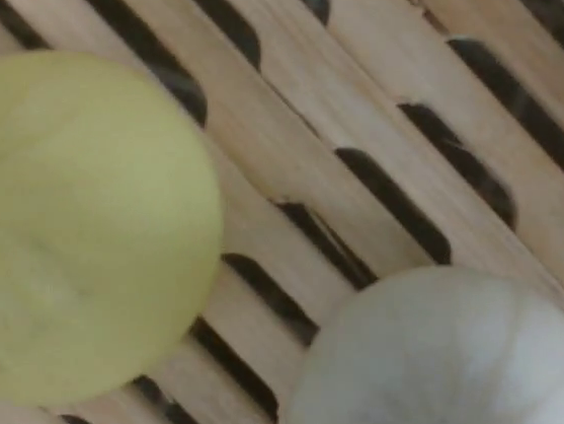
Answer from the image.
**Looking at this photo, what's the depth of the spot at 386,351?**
Maybe 136 mm.

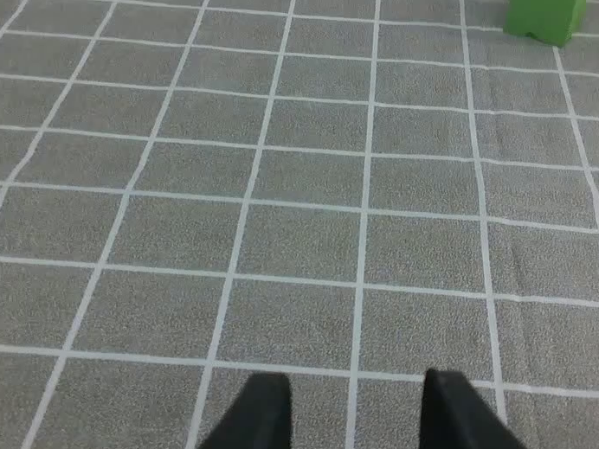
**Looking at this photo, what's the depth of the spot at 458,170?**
Maybe 324 mm.

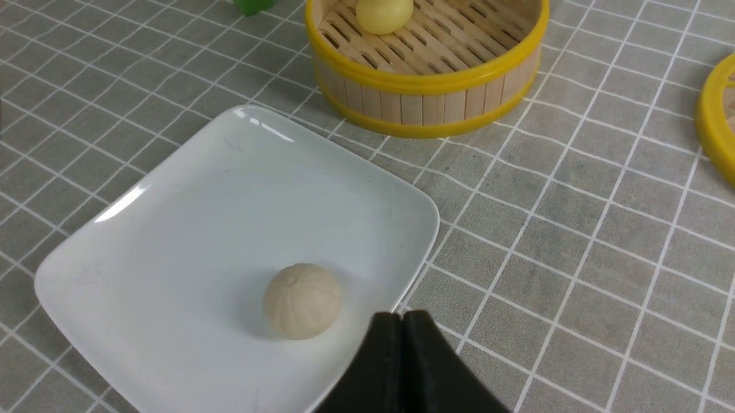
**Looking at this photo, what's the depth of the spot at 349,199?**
Maybe 427 mm.

